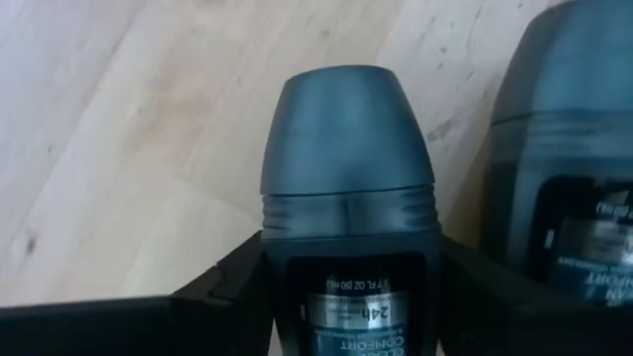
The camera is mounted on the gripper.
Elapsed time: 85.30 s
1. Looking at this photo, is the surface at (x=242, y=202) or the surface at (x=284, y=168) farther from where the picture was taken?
Measured from the camera, the farther of the surface at (x=242, y=202) and the surface at (x=284, y=168) is the surface at (x=242, y=202).
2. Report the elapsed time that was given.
The elapsed time given is 85.30 s.
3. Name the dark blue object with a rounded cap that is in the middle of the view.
A roll-on deodorant bottle
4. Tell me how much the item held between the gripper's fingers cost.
I can't tell what it cost from the photo.
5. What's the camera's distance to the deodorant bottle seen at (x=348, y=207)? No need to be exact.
The deodorant bottle seen at (x=348, y=207) sits 7 cm from the camera.
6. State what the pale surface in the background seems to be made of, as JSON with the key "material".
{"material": "wood"}
